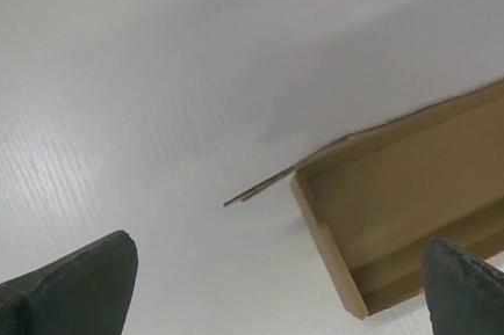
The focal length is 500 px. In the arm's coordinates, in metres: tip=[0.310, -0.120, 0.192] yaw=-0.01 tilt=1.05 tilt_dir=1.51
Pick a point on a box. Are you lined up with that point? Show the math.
Box: at (456, 186)
Spot straight below the gripper: (265, 254)
Gap right in the picture ≈ 0.131 m
Gap up in the picture ≈ 0.047 m
Picture right, in the arm's axes = (cos(yaw), sin(yaw)) = (cos(-0.01), sin(-0.01)) = (1.000, -0.010)
Picture up, in the arm's axes = (-sin(yaw), cos(yaw)) = (0.010, 1.000)
Move = gap right × picture right + gap up × picture up = 0.131 × (1.000, -0.010) + 0.047 × (0.010, 1.000) = (0.131, 0.046) m
New position = tip + move = (0.310, -0.120) + (0.131, 0.046) = (0.441, -0.074) m
Length of the move = √(0.131² + 0.046²) = 0.139 m
Lined up (within 0.02 m)? 0.139 ≥ 0.02, so no
